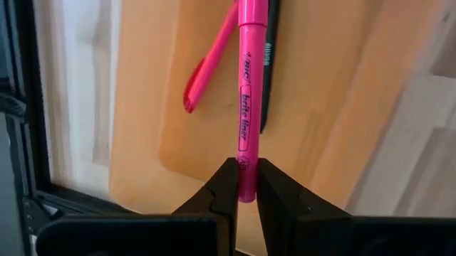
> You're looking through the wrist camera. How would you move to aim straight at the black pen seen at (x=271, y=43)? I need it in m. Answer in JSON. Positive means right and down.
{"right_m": 0.026, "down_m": -0.058}
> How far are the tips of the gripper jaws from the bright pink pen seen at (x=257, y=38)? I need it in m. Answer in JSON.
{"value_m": 0.059}
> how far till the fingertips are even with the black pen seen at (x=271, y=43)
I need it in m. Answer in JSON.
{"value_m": 0.114}
